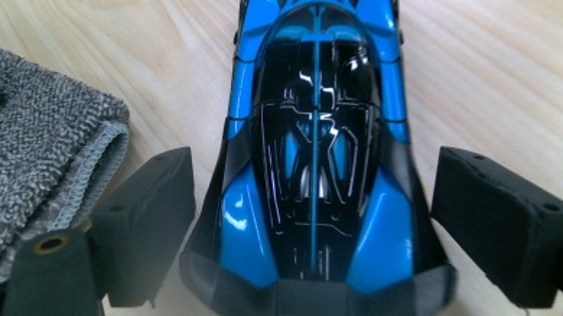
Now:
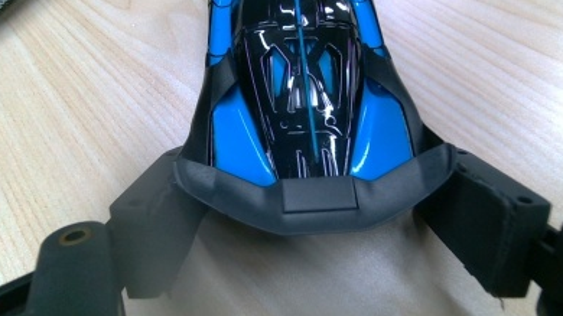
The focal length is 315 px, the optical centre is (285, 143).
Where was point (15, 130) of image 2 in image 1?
out of view
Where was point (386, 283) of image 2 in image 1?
out of view
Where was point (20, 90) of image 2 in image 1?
out of view
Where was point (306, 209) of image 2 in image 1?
moved
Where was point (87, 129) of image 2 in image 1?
out of view
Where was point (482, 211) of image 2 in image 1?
on the gripper
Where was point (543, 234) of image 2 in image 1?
on the gripper
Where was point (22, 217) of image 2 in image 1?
out of view
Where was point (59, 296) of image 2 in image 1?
on the gripper
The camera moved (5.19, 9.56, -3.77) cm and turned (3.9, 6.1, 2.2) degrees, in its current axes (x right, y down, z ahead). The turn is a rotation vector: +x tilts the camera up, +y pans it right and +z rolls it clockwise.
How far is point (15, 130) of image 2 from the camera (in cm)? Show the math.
Same point in image 1: out of view, so can't triangulate
Depth by eye: about 12.0 cm
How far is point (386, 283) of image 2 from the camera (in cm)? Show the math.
Same point in image 1: out of view, so can't triangulate
Depth by eye: about 9.3 cm
